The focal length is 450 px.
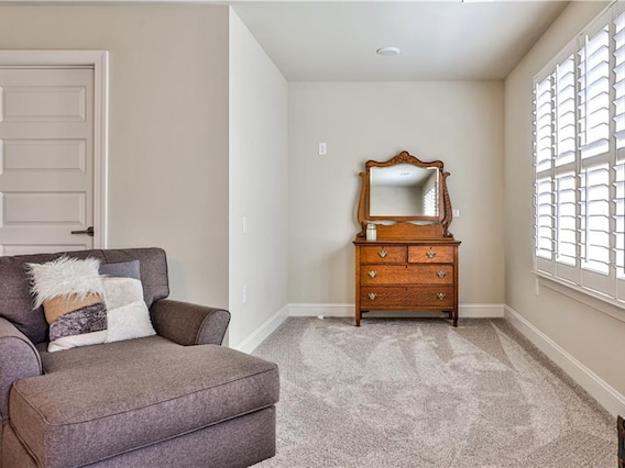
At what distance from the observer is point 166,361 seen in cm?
178

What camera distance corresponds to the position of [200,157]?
3.05 m

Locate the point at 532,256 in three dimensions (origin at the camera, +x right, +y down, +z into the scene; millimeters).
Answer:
(1802, 185, 3649)

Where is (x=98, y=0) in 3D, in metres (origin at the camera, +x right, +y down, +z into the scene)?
(-1.40, -1.53, 3.00)

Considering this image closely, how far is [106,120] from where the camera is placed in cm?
308

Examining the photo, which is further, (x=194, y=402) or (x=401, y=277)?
(x=401, y=277)

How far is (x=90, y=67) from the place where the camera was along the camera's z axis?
123 inches

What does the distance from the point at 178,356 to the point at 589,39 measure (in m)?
2.75

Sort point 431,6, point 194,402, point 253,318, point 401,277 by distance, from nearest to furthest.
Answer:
point 194,402
point 431,6
point 253,318
point 401,277

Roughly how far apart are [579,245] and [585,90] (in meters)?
0.90

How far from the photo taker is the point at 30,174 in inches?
125

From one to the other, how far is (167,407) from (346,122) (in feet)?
12.2

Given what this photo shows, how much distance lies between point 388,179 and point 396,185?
0.10m

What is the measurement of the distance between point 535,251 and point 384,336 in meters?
1.40

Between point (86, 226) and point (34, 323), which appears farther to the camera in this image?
point (86, 226)

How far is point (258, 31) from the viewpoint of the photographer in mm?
3444

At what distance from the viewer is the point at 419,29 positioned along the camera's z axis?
3353 millimetres

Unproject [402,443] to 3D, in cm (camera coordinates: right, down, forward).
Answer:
(39, 92, 197)

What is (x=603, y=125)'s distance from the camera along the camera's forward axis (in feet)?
7.75

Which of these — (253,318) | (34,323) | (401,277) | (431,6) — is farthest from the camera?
(401,277)

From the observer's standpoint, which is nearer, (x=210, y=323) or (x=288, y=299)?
(x=210, y=323)

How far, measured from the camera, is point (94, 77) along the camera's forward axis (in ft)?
10.2

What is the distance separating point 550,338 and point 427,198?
6.19 feet
